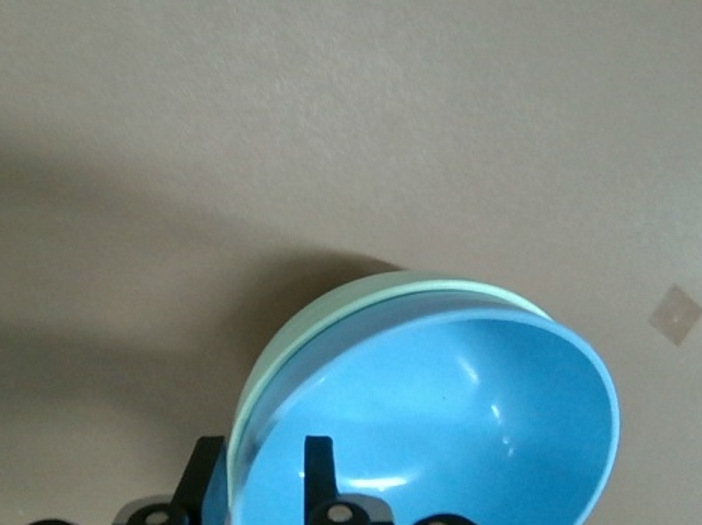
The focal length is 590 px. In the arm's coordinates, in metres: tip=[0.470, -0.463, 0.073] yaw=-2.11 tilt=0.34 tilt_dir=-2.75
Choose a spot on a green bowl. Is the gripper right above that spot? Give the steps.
Green bowl: pixel (268, 393)
Going straight down, the gripper lands at: (225, 353)
Offset right in the image ≈ 0.005 m
Offset up in the image ≈ 0.016 m (as if seen from straight overhead; perspective puts the point's pixel below the landing spot)
Image right, in the arm's axes = (cos(yaw), sin(yaw)) = (cos(-2.11), sin(-2.11)) = (-0.513, -0.858)
Image up, in the arm's axes = (-sin(yaw), cos(yaw)) = (0.858, -0.513)
Move = offset right × image right + offset up × image up = 0.005 × (-0.513, -0.858) + 0.016 × (0.858, -0.513) = (0.011, -0.012) m
New position = tip + move = (0.470, -0.463) + (0.011, -0.012) = (0.481, -0.475) m
Distance to move = √(0.011² + (-0.012)²) = 0.016 m
Lined up (within 0.02 m)? 0.016 < 0.02, so yes
